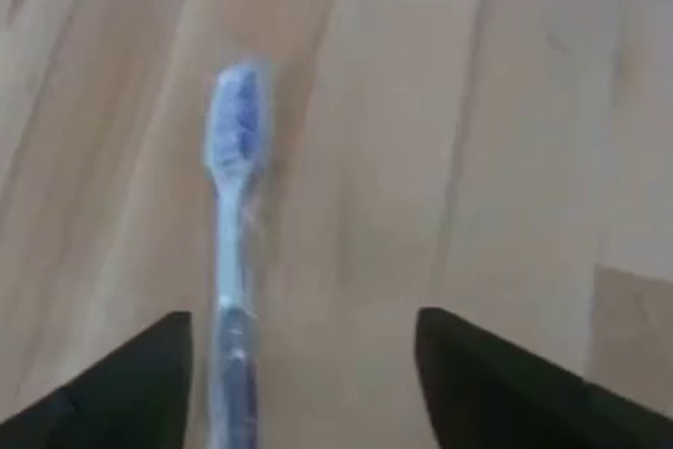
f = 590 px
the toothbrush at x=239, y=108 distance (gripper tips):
8 centimeters.
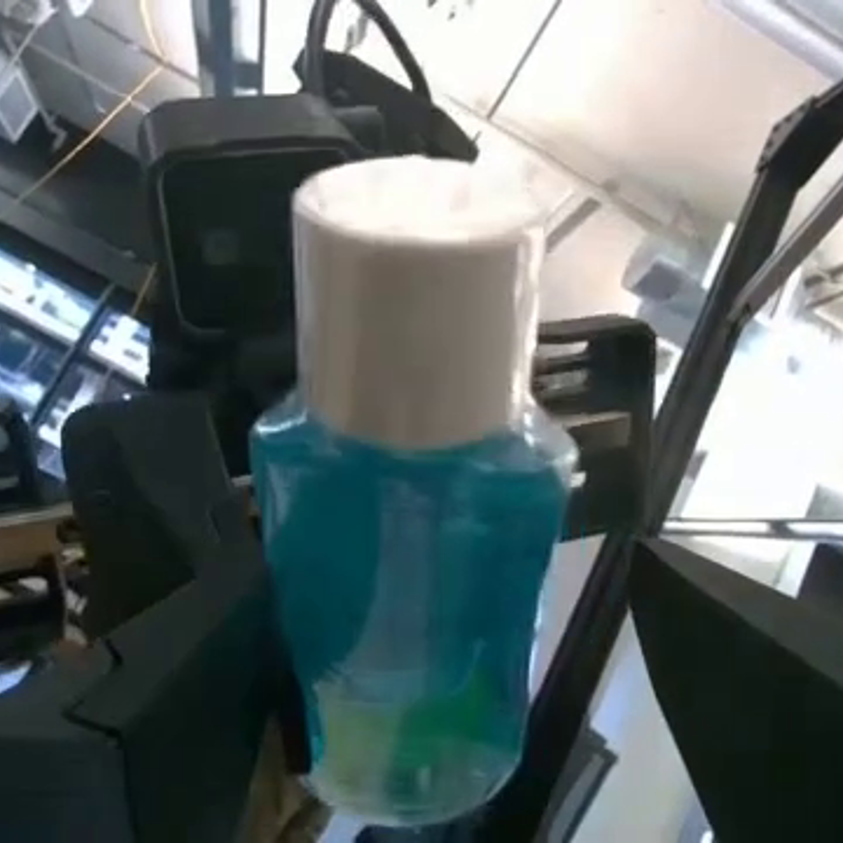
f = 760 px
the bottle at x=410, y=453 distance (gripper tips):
4 centimeters.
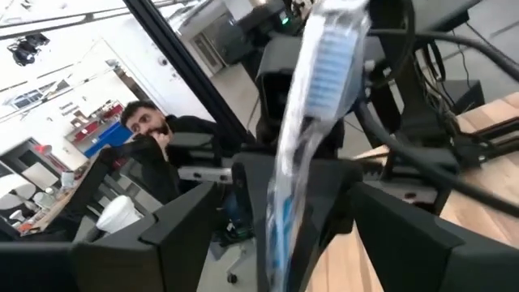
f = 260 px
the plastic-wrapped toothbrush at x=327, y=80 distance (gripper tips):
5 centimeters.
